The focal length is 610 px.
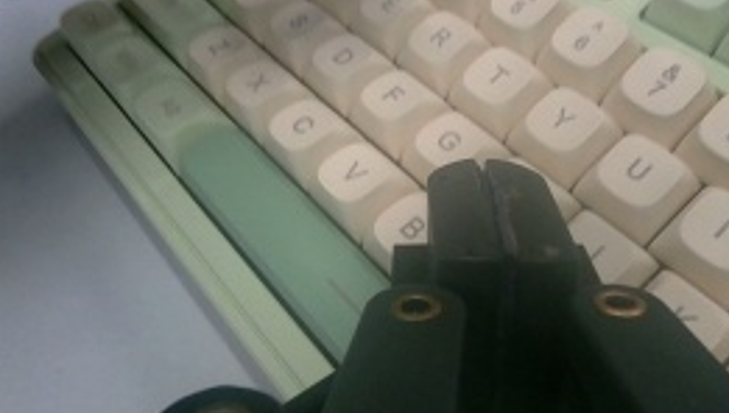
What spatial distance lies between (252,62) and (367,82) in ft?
0.101

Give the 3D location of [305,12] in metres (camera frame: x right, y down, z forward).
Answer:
(-0.014, -0.050, 0.159)

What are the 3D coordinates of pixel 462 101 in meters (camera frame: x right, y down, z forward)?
(0.022, -0.023, 0.135)

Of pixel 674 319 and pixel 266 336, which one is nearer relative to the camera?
pixel 674 319

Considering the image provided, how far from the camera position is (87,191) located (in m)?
0.184

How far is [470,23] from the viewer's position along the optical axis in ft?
0.481

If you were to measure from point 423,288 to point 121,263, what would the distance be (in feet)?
0.382

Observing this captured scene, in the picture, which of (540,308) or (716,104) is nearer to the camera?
(540,308)

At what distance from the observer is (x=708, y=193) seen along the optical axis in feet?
0.344

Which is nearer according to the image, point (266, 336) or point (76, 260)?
point (266, 336)

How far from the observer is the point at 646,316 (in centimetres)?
6.7

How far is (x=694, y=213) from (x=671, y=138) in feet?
0.061

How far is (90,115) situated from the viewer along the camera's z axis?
0.169 metres

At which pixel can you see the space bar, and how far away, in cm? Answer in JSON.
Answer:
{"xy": [266, 219], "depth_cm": 13.1}

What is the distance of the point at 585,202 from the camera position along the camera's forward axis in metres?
0.116

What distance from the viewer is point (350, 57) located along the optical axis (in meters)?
0.147

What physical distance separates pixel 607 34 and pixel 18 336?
6.28 inches

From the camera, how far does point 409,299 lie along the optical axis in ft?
0.241
